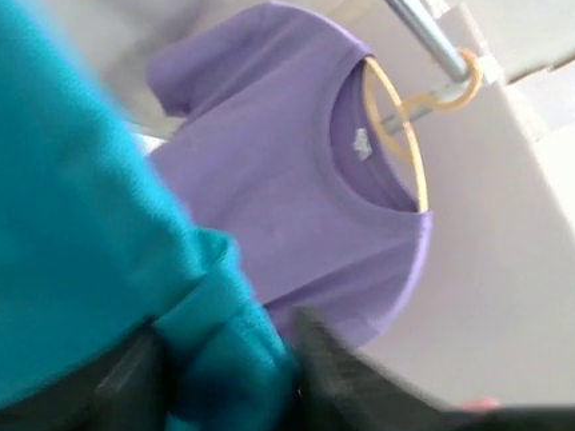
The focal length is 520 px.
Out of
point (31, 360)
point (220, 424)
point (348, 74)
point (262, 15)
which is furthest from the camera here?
point (262, 15)

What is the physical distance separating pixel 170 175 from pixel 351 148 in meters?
0.238

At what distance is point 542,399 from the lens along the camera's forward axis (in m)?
0.672

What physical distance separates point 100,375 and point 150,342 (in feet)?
0.068

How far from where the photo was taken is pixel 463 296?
0.733 meters

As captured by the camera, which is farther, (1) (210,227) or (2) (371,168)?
(1) (210,227)

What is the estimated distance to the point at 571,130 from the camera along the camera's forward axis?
1835mm

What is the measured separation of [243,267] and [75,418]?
23.18 inches

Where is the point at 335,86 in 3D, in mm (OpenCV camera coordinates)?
(55, -150, 629)

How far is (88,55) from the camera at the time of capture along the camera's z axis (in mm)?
723

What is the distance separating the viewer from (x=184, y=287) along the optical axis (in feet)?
0.420

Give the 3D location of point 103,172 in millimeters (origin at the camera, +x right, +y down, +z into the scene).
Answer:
(-47, -11, 133)

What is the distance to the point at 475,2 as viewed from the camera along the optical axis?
1.001m

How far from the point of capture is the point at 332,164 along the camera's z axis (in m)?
0.630

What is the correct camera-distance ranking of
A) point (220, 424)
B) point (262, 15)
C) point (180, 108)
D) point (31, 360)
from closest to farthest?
point (220, 424), point (31, 360), point (262, 15), point (180, 108)

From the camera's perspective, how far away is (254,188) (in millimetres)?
669

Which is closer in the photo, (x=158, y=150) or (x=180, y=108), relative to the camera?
(x=158, y=150)

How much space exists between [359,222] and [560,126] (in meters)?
1.502

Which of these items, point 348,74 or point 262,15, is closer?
point 348,74

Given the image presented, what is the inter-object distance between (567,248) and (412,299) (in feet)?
0.690

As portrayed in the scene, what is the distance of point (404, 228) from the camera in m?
0.591

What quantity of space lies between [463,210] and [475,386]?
243 millimetres

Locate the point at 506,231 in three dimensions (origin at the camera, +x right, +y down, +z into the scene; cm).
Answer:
(28.9, 2.2, 71.0)
